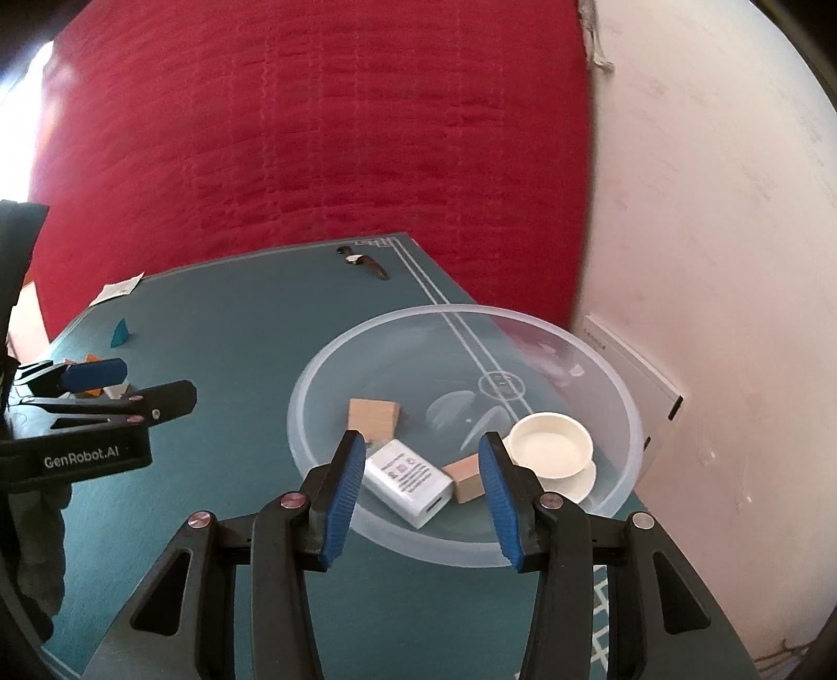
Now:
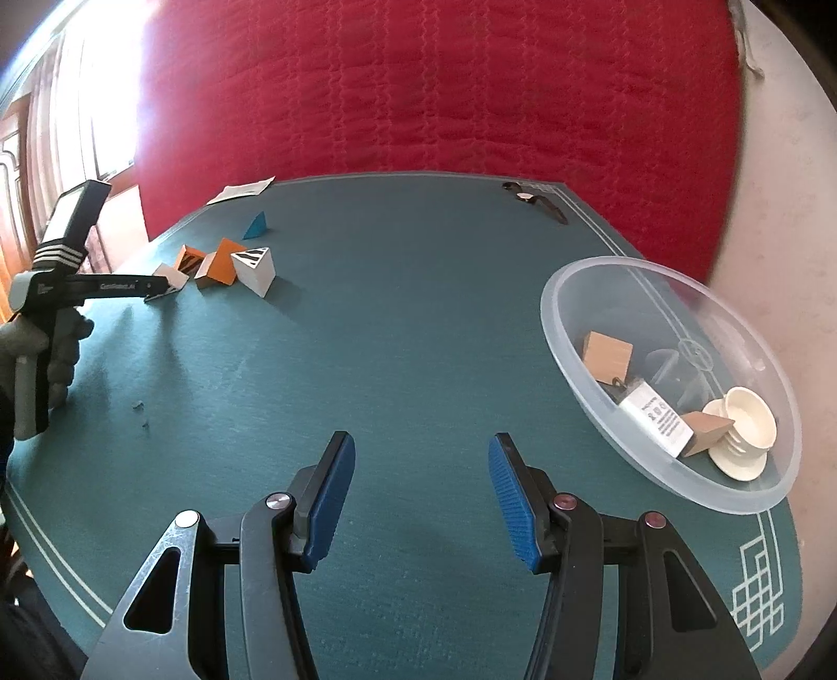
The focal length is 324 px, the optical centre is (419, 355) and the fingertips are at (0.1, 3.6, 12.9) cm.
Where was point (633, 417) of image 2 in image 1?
[369, 481]
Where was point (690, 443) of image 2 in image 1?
[450, 493]
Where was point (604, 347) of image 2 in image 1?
[366, 410]
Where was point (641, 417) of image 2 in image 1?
[378, 479]
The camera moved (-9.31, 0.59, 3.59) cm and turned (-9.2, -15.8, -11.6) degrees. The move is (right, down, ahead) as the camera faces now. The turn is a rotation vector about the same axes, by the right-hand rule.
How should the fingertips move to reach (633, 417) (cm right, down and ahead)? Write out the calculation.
Match in image 1: (369, 481)
Lens distortion: too large to triangulate
Estimated depth ~ 13.1 cm
Right of the camera ~ 10.5 cm
Down from the camera ~ 3.1 cm
Offset = (right, down, depth) - fingertips = (10.5, 3.1, 13.1) - (0.1, 3.6, 12.9) = (10.4, -0.5, 0.2) cm
Is that point where the fingertips would close? no
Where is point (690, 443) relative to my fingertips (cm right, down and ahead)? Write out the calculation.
Match in image 1: (450, 493)
Lens distortion: too large to triangulate
Estimated depth ~ 12.2 cm
Right of the camera ~ 14.4 cm
Down from the camera ~ 4.7 cm
Offset = (right, down, depth) - fingertips = (14.4, 4.7, 12.2) - (0.1, 3.6, 12.9) = (14.3, 1.1, -0.7) cm
Is that point where the fingertips would close? no
